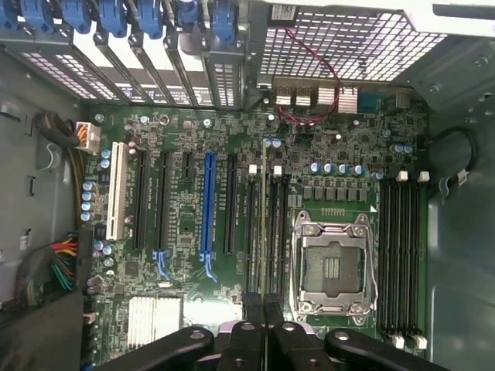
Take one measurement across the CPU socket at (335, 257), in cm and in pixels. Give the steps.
Actual size: about 8.4 cm
Edge pixels: (332, 314), (337, 223)
Apparent size = sqrt((337 - 332)^2 + (314 - 223)^2) = 91 px
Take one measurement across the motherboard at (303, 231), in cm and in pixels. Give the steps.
Actual size: about 30.8 cm
Edge pixels: (95, 235), (425, 230)
Apparent size = sqrt((425 - 95)^2 + (235 - 230)^2) = 330 px
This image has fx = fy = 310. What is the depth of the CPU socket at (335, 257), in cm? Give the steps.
Depth = focal length * actual size / apparent size = 310 * 8.4 / 91 = 28.6 cm
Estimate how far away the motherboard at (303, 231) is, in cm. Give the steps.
Depth = focal length * actual size / apparent size = 310 * 30.8 / 330 = 28.9 cm
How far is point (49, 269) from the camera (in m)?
0.228
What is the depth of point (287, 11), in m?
0.150
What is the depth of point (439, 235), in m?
0.279
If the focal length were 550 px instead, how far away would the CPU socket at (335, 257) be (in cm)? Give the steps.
Depth = focal length * actual size / apparent size = 550 * 8.4 / 91 = 50.8 cm
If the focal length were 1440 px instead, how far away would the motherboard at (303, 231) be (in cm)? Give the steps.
Depth = focal length * actual size / apparent size = 1440 * 30.8 / 330 = 134.4 cm
